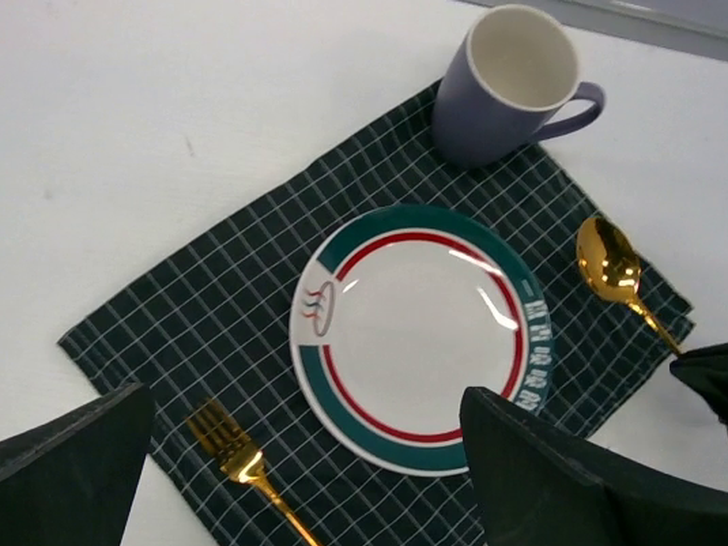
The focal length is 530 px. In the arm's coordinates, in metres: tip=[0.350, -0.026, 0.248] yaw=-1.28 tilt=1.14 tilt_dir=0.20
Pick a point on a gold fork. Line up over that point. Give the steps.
Gold fork: pixel (215, 429)
Spot straight below the gripper: (254, 440)
Error right in the image ≈ -0.027 m
Error up in the image ≈ 0.006 m
Image right, in the arm's axes = (cos(yaw), sin(yaw)) = (cos(-1.28), sin(-1.28)) = (0.287, -0.958)
Image up, in the arm's axes = (-sin(yaw), cos(yaw)) = (0.958, 0.287)
Move = error right × image right + error up × image up = -0.027 × (0.287, -0.958) + 0.006 × (0.958, 0.287) = (-0.002, 0.028) m
Target = tip + move = (0.350, -0.026) + (-0.002, 0.028) = (0.348, 0.002) m
Length of the move = √((-0.002)² + 0.028²) = 0.028 m
Lined up to begin with (within 0.02 m)? 0.028 ≥ 0.02, so no
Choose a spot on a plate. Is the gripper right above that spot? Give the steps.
Plate: pixel (418, 307)
Spot straight below the gripper: (254, 440)
Error right in the image ≈ 0.118 m
Error up in the image ≈ 0.100 m
Image right, in the arm's axes = (cos(yaw), sin(yaw)) = (cos(-1.28), sin(-1.28)) = (0.287, -0.958)
Image up, in the arm's axes = (-sin(yaw), cos(yaw)) = (0.958, 0.287)
Move = error right × image right + error up × image up = 0.118 × (0.287, -0.958) + 0.100 × (0.958, 0.287) = (0.130, -0.084) m
Target = tip + move = (0.350, -0.026) + (0.130, -0.084) = (0.480, -0.110) m
Length of the move = √(0.130² + (-0.084)²) = 0.155 m
Lined up (within 0.02 m)? 0.155 ≥ 0.02, so no
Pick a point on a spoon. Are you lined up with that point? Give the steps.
Spoon: pixel (608, 262)
Spot straight below the gripper: (254, 440)
Error right in the image ≈ 0.239 m
Error up in the image ≈ 0.124 m
Image right, in the arm's axes = (cos(yaw), sin(yaw)) = (cos(-1.28), sin(-1.28)) = (0.287, -0.958)
Image up, in the arm's axes = (-sin(yaw), cos(yaw)) = (0.958, 0.287)
Move = error right × image right + error up × image up = 0.239 × (0.287, -0.958) + 0.124 × (0.958, 0.287) = (0.187, -0.193) m
Target = tip + move = (0.350, -0.026) + (0.187, -0.193) = (0.537, -0.219) m
Length of the move = √(0.187² + (-0.193)²) = 0.269 m
Lined up (within 0.02 m)? 0.269 ≥ 0.02, so no
